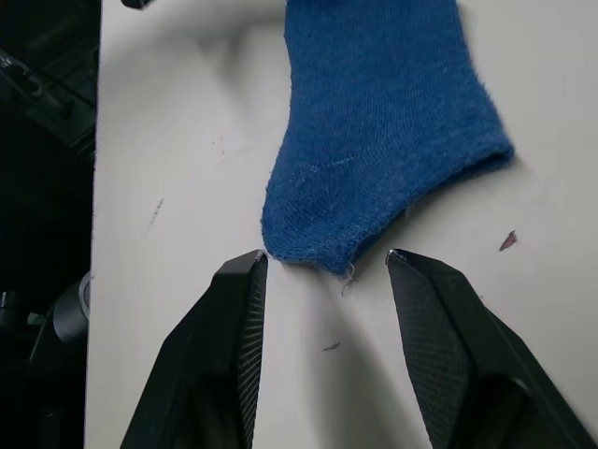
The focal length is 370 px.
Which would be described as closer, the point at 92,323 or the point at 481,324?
the point at 481,324

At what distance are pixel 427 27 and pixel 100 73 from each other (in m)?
0.262

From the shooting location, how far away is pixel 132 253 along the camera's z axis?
0.173m

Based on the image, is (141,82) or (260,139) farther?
(141,82)

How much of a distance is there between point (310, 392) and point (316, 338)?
0.053 feet

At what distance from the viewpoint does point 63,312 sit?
0.989 feet

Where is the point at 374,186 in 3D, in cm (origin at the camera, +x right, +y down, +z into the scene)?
(2.6, -1.3, 12.6)

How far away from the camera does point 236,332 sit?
64 millimetres

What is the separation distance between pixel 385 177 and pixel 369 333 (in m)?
0.052

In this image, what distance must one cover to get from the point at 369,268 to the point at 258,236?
1.87 inches

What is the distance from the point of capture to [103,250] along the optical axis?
184 millimetres

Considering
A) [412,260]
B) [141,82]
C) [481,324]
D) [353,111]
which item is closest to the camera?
[481,324]

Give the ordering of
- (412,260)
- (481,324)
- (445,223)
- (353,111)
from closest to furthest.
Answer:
(481,324)
(412,260)
(445,223)
(353,111)

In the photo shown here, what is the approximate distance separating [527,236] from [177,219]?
0.140 meters

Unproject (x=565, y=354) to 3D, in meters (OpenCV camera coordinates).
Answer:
(0.066, 0.032, 0.088)

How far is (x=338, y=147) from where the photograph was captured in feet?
0.459

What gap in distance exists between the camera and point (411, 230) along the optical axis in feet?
0.391

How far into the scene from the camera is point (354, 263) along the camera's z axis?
122 millimetres

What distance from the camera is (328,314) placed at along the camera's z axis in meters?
0.118

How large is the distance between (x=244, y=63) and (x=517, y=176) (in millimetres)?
159

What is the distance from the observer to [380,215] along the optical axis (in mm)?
118

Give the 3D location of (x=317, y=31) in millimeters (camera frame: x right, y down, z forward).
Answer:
(10, -95, 180)

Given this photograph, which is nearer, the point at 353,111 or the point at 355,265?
the point at 355,265
